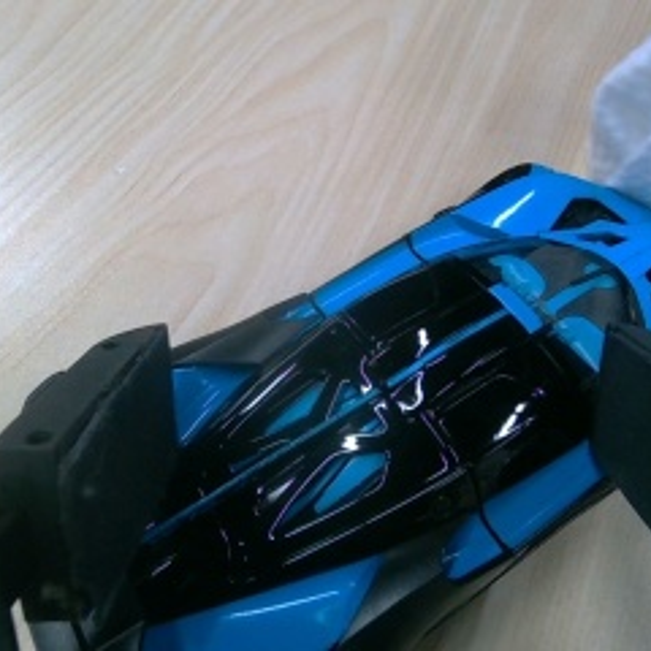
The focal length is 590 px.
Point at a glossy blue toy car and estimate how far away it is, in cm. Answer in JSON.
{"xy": [386, 467], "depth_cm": 8.3}
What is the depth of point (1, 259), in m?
0.16
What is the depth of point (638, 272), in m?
0.12
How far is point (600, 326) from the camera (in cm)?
10.2
